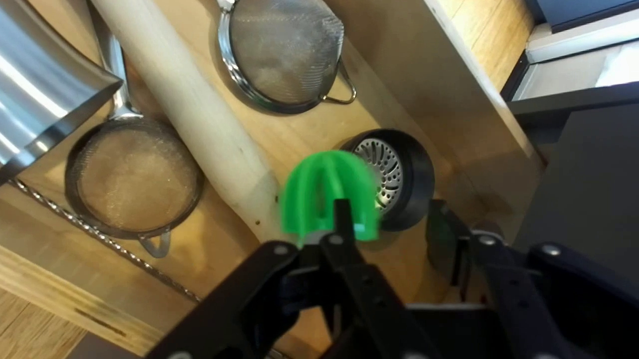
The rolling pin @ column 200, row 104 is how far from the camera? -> Close to 0.211 metres.
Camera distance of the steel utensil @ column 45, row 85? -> It's about 0.144 metres away.
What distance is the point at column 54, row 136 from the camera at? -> I'd estimate 0.153 metres.
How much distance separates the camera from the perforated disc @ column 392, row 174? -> 0.316 metres from the camera.
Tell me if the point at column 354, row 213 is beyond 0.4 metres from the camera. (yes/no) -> no
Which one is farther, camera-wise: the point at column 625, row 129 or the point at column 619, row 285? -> The point at column 625, row 129 is further.
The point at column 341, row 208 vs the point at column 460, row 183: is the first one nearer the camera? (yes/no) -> yes
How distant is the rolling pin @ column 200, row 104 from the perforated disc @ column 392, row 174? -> About 0.172 metres apart.
